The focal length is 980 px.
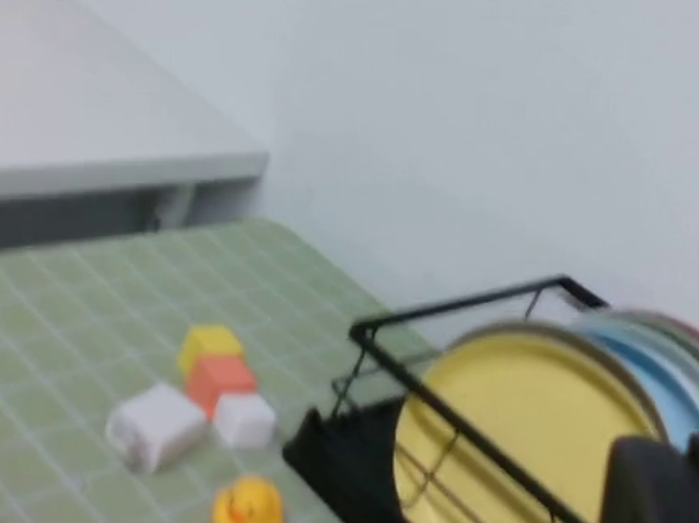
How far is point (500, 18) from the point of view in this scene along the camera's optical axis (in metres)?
0.866

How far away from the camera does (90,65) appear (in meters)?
1.098

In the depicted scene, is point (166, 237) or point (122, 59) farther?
point (122, 59)

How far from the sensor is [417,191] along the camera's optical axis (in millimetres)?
960

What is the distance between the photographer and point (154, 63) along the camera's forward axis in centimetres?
116.8

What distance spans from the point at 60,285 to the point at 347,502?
28.6cm

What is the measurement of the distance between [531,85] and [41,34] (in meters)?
0.587

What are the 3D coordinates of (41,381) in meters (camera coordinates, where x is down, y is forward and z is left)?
(0.083, 0.674, 0.214)

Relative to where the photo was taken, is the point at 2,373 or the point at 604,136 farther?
the point at 604,136

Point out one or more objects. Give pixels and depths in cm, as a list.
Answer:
- rack (333, 447): 69.6 cm

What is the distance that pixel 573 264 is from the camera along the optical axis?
2.849ft

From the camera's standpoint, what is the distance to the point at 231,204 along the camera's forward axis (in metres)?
1.135

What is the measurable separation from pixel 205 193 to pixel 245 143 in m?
0.108

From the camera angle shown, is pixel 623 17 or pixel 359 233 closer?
pixel 623 17

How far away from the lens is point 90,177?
934 mm

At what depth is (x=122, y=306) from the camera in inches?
30.69

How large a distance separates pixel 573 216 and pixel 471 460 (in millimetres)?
303

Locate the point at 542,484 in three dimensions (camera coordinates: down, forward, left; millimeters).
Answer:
(139, 627, -119)
